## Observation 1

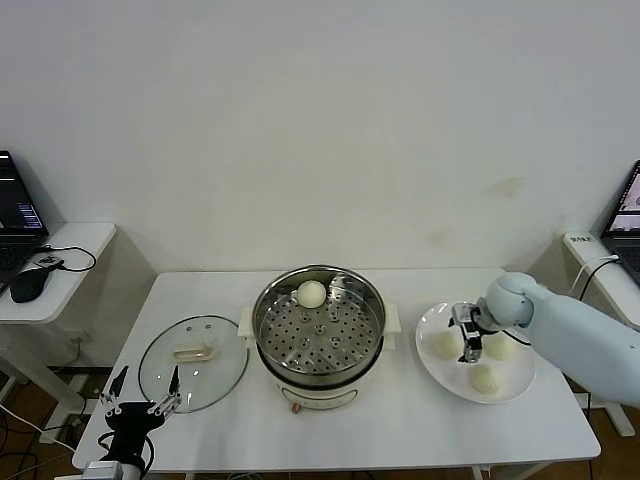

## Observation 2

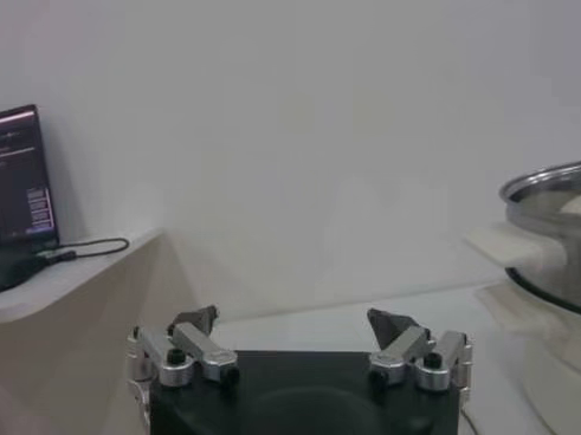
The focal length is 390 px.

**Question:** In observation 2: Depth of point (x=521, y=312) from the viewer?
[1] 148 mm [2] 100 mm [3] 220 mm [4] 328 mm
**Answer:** 4

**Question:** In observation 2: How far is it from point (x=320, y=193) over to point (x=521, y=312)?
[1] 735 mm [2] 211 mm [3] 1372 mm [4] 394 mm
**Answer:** 4

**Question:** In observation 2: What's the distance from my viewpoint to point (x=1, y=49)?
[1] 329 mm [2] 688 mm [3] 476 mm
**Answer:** 2

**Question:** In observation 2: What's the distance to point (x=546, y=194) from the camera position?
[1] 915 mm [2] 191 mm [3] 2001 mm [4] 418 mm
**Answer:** 4

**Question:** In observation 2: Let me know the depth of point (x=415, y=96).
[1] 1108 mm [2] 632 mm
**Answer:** 2

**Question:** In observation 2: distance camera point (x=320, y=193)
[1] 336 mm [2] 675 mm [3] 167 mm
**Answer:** 2

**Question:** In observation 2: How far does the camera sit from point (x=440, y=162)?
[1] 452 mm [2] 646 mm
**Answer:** 2

